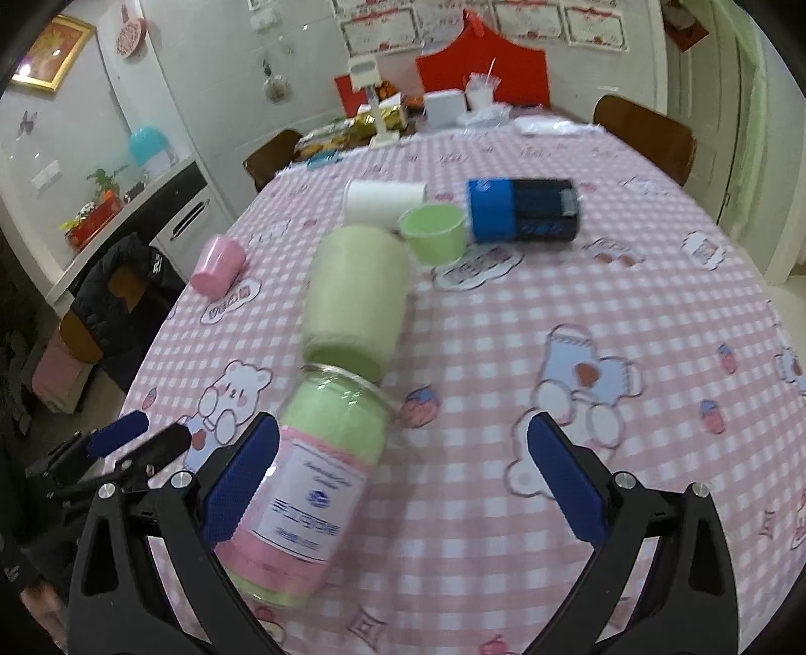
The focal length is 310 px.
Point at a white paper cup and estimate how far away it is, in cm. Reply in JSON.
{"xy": [371, 203], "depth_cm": 31.7}
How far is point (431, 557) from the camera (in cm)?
14.3
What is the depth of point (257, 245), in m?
0.43
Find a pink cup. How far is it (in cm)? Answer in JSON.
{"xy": [222, 260], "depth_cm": 34.9}
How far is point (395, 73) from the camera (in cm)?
85.3
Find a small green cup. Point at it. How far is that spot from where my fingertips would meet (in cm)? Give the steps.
Where the fingertips would meet: pixel (405, 414), depth ≈ 12.9 cm
Small green cup: pixel (443, 244), depth ≈ 27.6 cm
Forward = object depth − fingertip depth = 27.6 − 12.9 = 14.7 cm
Right of the fingertips ≈ 3.6 cm
Down from the fingertips ≈ -11.3 cm
Distance = √(forward² + right² + down²) = √(14.7² + 3.6² + (-11.3)²) = 18.9 cm
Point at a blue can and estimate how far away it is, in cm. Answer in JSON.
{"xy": [508, 210], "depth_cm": 26.0}
